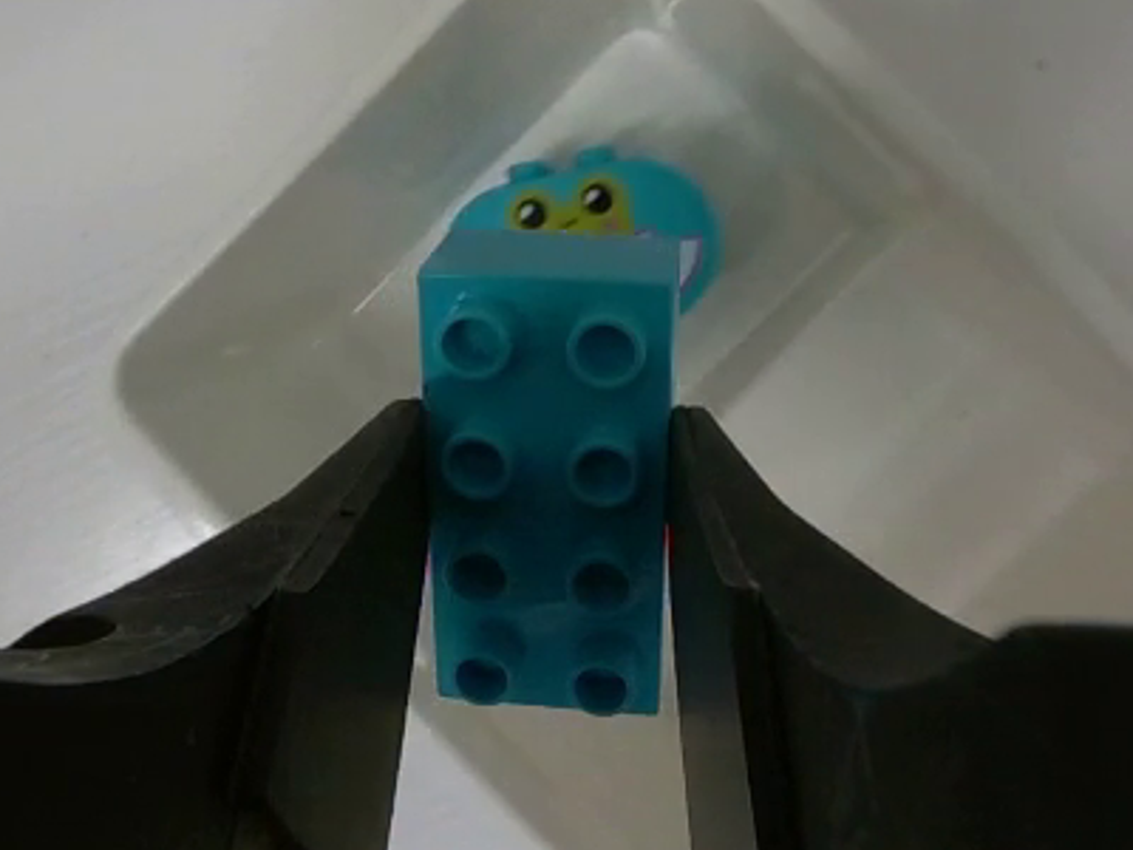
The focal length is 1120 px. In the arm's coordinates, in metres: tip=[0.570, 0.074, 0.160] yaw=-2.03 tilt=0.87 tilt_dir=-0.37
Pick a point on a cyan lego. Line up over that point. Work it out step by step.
Cyan lego: pixel (545, 324)
Where the gripper would land: (548, 432)
Error right in the image ≈ 0.002 m
Error up in the image ≈ 0.016 m
Image right, in the arm's axes = (cos(yaw), sin(yaw)) = (cos(-2.03), sin(-2.03)) = (-0.443, -0.896)
Image up, in the arm's axes = (-sin(yaw), cos(yaw)) = (0.896, -0.443)
Move = error right · image right + error up · image up = 0.002 · (-0.443, -0.896) + 0.016 · (0.896, -0.443) = (0.013, -0.009) m
Target = tip + move = (0.570, 0.074) + (0.013, -0.009) = (0.583, 0.065) m
Distance to move = √(0.013² + (-0.009)²) = 0.016 m
Already lined up (within 0.02 m)? 0.016 < 0.02, so yes
